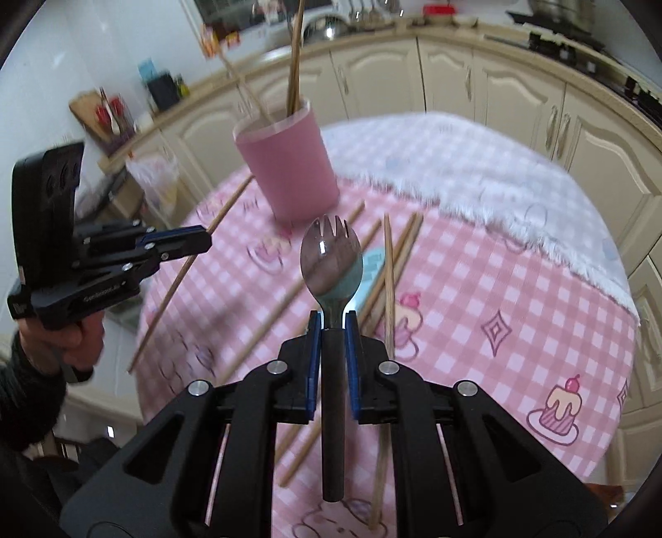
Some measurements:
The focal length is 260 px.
1. What's the depth to point (480, 303)? Round it. Spell it out.
Seven inches.
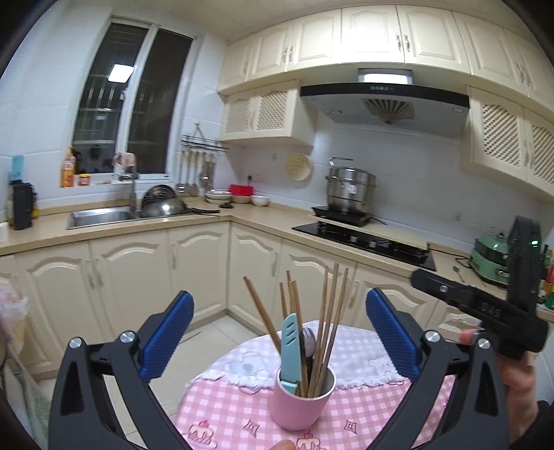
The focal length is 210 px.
2. What's the depth to point (427, 321)? Round it. Spell it out.
Twenty-seven inches.
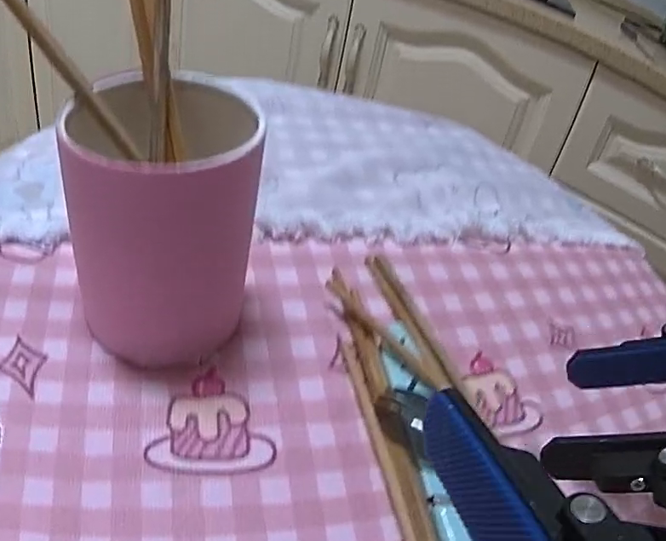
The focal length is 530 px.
3. What's the depth to point (325, 161)? Round it. Spell it out.
Fifteen inches.
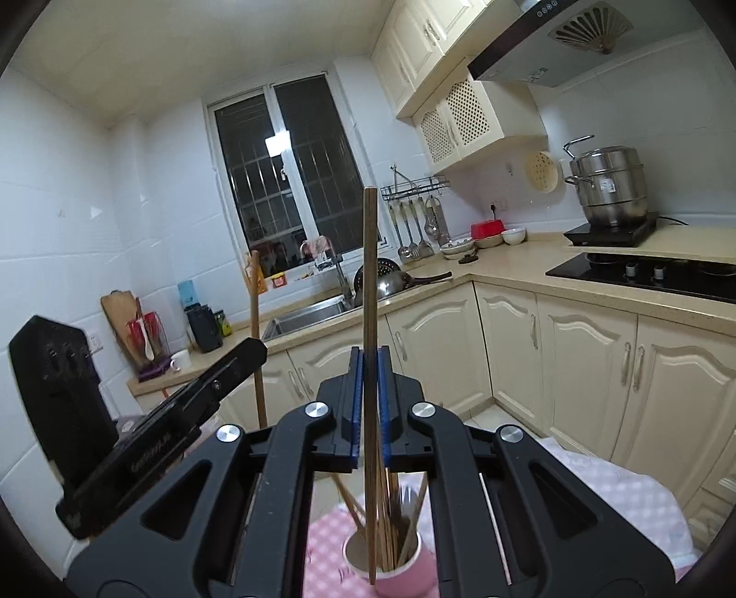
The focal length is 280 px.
4. What's the depth to point (190, 135)? Round it. Spell it out.
Fifty-four inches.
